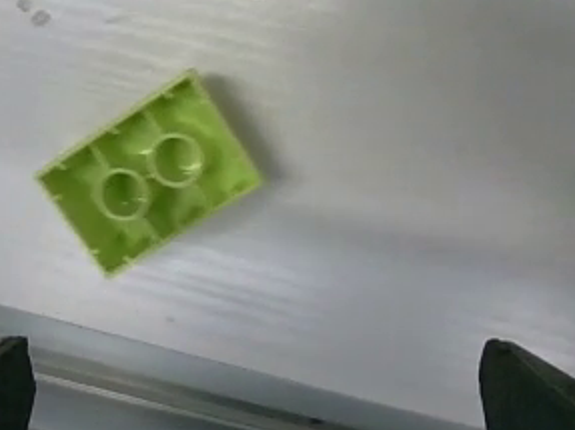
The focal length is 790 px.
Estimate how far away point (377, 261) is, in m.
0.212
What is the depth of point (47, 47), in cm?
20.4
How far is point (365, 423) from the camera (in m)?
0.234
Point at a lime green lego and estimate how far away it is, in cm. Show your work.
Position in the image: (167, 165)
Opposite edges: (75, 227), (227, 126)
Size in the image = √((227 - 75)² + (227 - 126)²) = 182 px
Real size ≈ 4.6 cm
Distance from the camera = focal length · real size / size in the image = 790 · 4.6 / 182 = 20.0 cm
